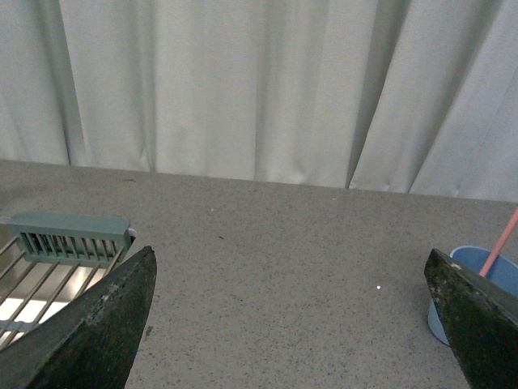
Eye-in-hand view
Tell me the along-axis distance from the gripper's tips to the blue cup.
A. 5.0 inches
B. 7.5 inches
B
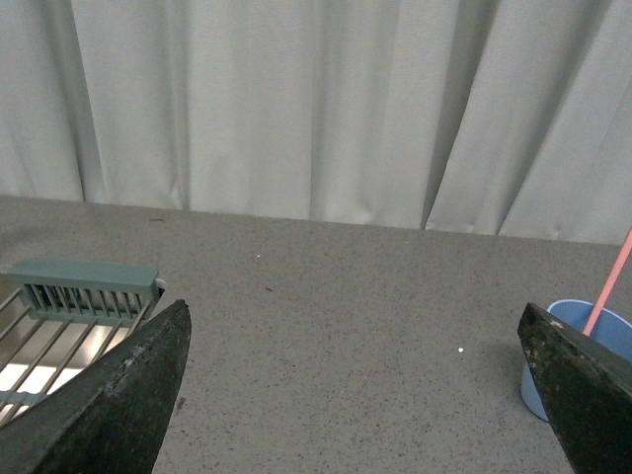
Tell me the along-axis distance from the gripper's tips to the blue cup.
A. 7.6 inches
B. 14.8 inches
A
